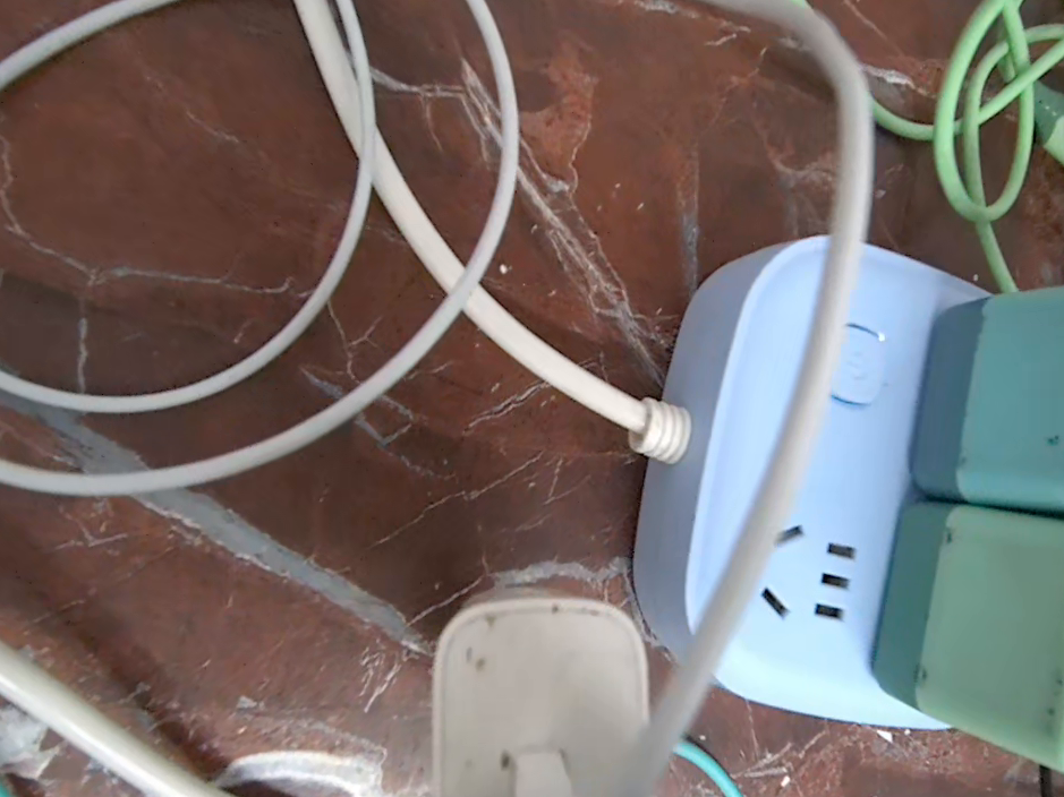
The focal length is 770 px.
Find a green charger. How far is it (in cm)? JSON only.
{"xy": [1030, 640], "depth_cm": 13.7}
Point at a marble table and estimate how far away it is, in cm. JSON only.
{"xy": [122, 193], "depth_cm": 14.8}
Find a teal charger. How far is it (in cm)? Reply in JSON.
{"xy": [1063, 397], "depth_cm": 14.1}
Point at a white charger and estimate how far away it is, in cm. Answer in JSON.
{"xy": [541, 687], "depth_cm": 9.3}
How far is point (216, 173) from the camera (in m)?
0.15
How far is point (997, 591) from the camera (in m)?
0.14
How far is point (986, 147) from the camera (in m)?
0.22
